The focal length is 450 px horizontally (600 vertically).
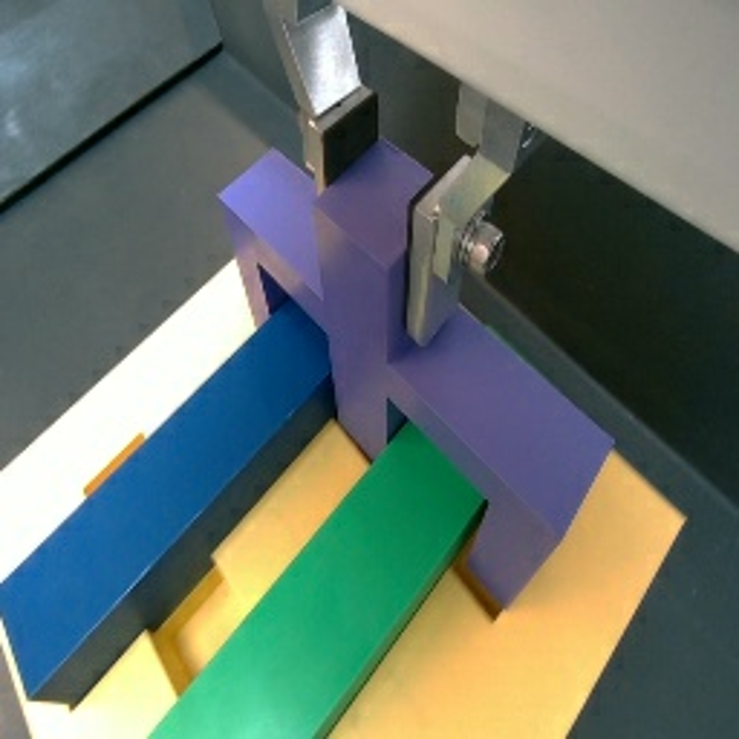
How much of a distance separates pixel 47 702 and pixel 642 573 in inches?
8.86

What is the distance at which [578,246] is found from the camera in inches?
9.83

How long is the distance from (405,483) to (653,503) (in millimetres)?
108

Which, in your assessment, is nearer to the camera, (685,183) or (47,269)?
(685,183)

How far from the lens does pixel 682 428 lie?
0.241m

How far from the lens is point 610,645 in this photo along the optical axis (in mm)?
167

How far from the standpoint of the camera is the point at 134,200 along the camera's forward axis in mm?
362

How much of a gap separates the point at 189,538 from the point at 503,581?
0.398 ft

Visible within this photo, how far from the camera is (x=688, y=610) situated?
21.8 cm

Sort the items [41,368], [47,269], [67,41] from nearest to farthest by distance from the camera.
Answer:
[41,368], [47,269], [67,41]

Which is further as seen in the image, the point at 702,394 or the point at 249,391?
the point at 702,394

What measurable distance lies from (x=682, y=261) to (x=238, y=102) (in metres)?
0.355

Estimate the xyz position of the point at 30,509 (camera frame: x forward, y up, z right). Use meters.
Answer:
(0.206, -0.049, -0.153)

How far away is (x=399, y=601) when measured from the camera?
15.4 centimetres

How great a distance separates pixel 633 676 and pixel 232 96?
16.96 inches

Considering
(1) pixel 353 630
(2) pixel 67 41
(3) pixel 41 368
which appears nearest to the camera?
(1) pixel 353 630

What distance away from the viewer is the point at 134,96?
0.402 meters

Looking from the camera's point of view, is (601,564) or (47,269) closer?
(601,564)

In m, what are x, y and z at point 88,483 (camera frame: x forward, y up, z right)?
(0.209, -0.040, -0.128)

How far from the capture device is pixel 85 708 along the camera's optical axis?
17.1 centimetres

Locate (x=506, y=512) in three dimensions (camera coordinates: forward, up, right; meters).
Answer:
(0.142, -0.034, 0.046)

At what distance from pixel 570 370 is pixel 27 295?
0.381 m

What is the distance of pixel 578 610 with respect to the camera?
0.568 feet
